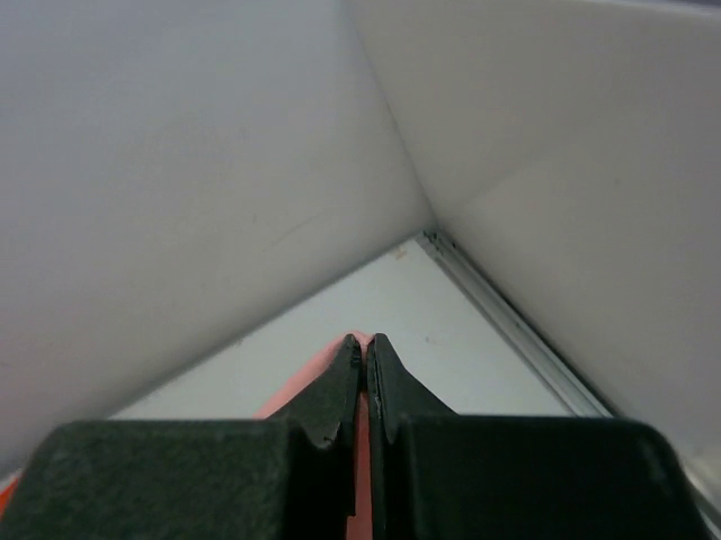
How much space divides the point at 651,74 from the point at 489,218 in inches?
16.32

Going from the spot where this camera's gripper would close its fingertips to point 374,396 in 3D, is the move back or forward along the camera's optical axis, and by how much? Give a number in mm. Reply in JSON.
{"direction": "back", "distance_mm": 58}

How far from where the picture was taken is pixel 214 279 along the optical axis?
35.39 inches

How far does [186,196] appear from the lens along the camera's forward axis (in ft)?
2.550

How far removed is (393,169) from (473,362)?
41.8 centimetres

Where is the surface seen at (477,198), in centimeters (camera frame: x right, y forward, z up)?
(17.5, 69.7, 11.7)

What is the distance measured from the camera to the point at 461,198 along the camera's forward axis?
0.764 m

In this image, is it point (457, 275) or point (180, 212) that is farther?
point (457, 275)

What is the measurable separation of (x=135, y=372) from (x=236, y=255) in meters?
0.355

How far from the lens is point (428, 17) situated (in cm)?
50.8

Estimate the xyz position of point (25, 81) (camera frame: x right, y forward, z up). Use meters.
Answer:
(-0.466, 0.600, 0.262)

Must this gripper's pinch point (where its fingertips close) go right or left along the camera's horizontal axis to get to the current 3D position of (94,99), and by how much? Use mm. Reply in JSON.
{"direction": "left", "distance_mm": 396}

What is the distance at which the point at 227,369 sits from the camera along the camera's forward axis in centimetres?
91.8

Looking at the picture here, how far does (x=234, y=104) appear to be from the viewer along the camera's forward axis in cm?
72.0

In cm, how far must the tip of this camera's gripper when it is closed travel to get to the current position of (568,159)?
36.1

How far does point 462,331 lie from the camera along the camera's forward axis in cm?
79.2

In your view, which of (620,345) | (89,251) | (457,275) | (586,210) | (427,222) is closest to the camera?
(586,210)

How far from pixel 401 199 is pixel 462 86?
43.8 cm

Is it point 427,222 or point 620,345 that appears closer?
point 620,345

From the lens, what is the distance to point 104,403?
3.175ft

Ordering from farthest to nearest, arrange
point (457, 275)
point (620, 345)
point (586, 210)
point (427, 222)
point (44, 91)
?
point (427, 222)
point (457, 275)
point (44, 91)
point (620, 345)
point (586, 210)

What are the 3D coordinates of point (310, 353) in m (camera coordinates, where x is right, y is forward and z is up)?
(-0.109, 0.873, -0.159)

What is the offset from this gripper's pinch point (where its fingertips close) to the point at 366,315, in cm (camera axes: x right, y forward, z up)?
(0.3, 74.0, -6.2)

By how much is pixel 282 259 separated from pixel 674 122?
2.458ft

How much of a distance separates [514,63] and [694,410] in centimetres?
40.6

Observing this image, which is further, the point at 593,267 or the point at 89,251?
the point at 89,251

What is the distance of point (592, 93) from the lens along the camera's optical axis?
1.131 ft
